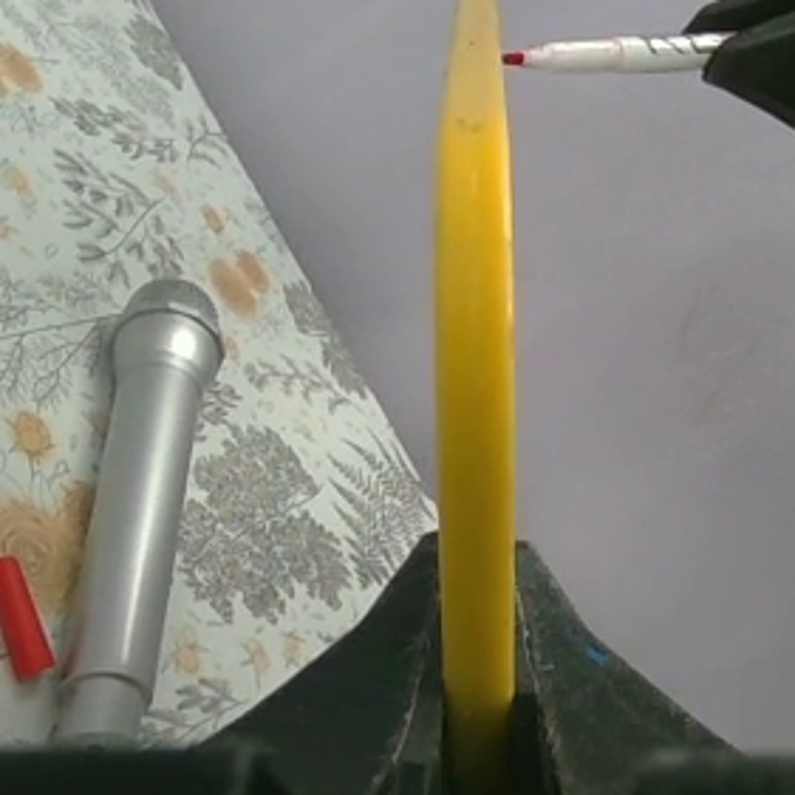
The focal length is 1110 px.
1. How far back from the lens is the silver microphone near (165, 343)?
About 47.7 centimetres
